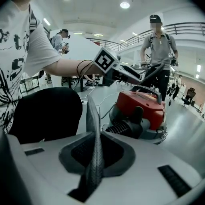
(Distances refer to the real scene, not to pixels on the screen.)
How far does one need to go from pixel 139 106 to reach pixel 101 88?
1.856 metres

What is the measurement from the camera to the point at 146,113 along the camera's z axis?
0.561 feet

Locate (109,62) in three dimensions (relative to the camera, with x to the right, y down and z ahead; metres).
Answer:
(0.026, -0.138, 0.187)

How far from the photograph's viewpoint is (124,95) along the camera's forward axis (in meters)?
0.232

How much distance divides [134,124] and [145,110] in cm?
6.1

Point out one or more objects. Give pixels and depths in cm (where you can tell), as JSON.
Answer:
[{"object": "vacuum cleaner", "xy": [145, 106], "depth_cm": 16.7}, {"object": "black ribbed hose", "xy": [118, 128]}]

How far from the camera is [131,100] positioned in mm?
203

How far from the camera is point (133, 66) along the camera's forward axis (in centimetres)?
280.1

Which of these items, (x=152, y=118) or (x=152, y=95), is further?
(x=152, y=95)

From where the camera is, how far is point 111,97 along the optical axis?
1373 millimetres

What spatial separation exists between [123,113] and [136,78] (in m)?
0.146

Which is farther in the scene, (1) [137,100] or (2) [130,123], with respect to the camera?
(1) [137,100]

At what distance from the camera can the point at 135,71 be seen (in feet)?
0.804

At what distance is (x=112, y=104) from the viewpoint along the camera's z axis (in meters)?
1.077

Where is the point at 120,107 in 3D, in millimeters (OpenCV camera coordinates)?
(76, 21, 246)

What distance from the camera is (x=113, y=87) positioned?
2.220m

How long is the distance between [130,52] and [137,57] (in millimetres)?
863

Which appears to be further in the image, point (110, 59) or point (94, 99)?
point (94, 99)
